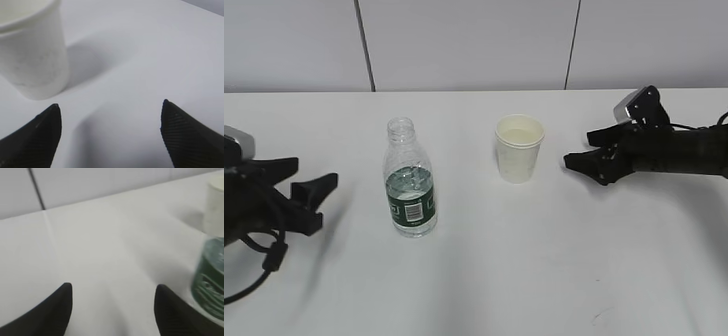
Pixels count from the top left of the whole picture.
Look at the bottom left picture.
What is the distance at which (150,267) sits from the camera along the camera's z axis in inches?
10.24

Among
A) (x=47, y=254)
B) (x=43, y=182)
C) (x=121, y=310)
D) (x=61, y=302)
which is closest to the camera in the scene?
(x=61, y=302)

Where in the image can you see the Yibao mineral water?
(210, 294)

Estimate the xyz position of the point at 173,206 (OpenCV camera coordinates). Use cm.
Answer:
(15.5, -10.1, 43.6)

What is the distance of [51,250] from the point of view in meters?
0.301

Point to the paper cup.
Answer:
[215,206]

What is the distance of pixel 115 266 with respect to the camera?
0.268 metres

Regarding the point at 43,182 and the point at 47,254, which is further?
the point at 43,182

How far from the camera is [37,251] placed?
296 millimetres

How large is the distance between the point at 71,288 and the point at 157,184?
530mm

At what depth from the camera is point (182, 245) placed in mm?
310

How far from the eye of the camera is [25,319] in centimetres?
7.5

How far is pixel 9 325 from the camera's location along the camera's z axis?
71mm

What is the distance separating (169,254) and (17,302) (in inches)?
9.09

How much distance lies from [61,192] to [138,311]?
35.9 cm

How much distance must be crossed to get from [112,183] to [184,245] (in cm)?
28.1

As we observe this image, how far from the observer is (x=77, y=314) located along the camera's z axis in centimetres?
19.7

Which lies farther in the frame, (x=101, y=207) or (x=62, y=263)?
(x=101, y=207)

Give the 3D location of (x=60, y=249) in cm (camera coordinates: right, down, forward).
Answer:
(-9.2, 0.5, 30.4)
